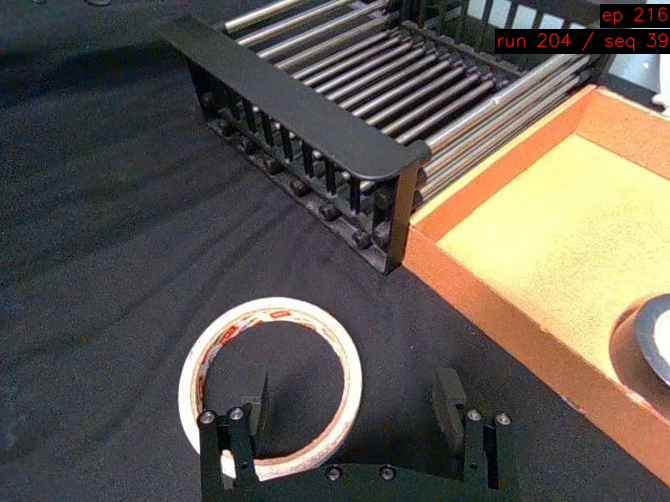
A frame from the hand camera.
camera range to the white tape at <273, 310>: 23.0 cm.
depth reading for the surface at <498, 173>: 26.7 cm.
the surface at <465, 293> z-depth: 22.2 cm.
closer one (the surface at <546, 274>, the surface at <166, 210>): The surface at <546, 274>.
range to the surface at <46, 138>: 35.2 cm.
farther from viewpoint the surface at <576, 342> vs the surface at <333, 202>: The surface at <333, 202>.
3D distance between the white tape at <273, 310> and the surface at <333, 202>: 8.0 cm.
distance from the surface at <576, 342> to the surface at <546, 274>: 4.4 cm.
